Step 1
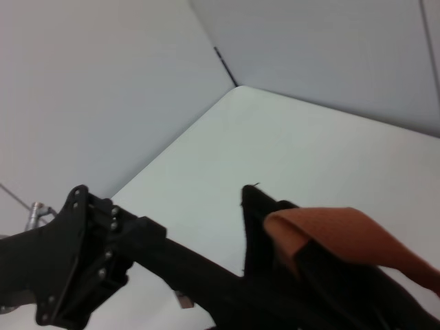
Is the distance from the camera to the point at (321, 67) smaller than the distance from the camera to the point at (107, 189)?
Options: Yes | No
Yes
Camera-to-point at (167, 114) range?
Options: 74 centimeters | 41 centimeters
74 centimeters
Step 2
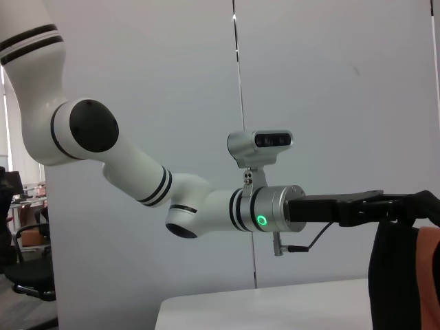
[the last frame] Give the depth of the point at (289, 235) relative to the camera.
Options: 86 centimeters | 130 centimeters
86 centimeters
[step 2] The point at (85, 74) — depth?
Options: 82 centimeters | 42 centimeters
82 centimeters
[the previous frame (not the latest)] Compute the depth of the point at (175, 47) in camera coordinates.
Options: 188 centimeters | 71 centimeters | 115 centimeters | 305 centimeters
71 centimeters
